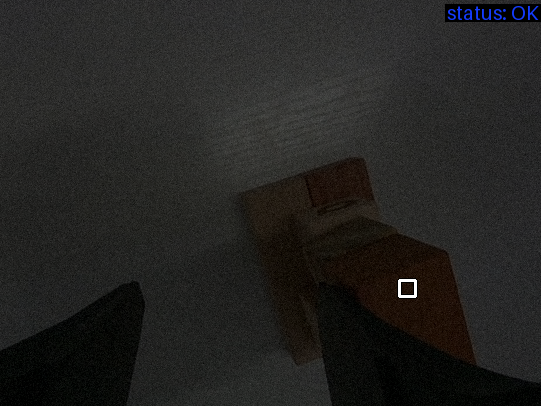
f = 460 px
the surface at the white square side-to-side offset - Right: 5 cm
